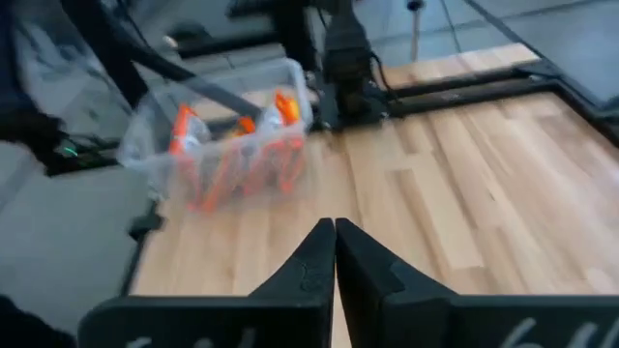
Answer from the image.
Along the viewing direction, how far away is the orange bin at pixel (227, 145)? Answer in millimetres. Format: JSON
Answer: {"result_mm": 383}
which is deeper the spot at pixel (612, 56) or the spot at pixel (146, 229)
Format: JSON
Answer: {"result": "spot at pixel (612, 56)"}
Which object has the greater depth, the spot at pixel (568, 19) or the spot at pixel (266, 260)? Format: JSON
Answer: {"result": "spot at pixel (568, 19)"}
Distance of the spot at pixel (400, 251) from the lens? Answer in millimetres. Format: JSON
Answer: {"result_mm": 403}
the depth at the spot at pixel (249, 209)? Answer in millimetres. Format: JSON
Answer: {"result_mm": 494}
